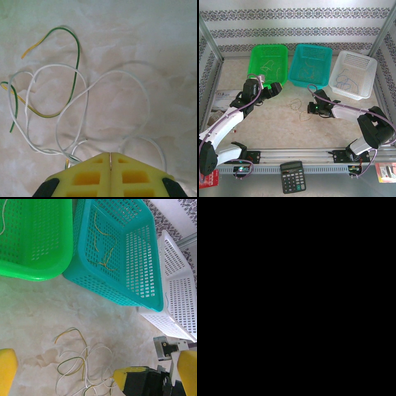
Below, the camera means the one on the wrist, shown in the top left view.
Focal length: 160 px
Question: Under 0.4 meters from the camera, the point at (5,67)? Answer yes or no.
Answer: Yes.

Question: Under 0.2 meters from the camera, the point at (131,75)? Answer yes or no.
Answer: Yes.

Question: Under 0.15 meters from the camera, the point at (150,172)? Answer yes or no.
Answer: Yes.

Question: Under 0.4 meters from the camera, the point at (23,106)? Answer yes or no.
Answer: Yes.

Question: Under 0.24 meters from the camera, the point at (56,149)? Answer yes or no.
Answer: Yes.

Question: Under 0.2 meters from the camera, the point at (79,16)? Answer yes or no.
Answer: Yes.

